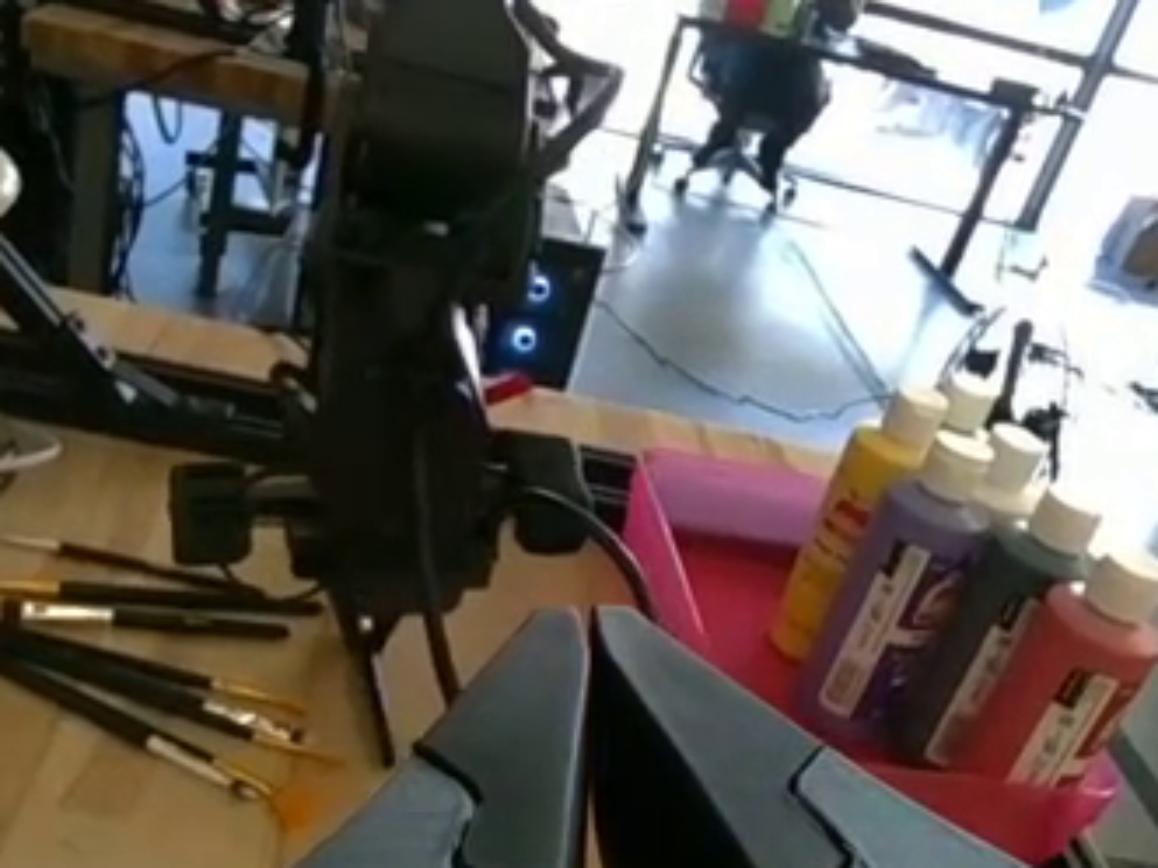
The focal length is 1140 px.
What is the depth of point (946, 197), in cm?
453.2
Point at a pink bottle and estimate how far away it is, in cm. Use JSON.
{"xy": [1086, 656], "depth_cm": 46.0}
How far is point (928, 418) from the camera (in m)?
0.56
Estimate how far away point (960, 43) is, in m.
4.28
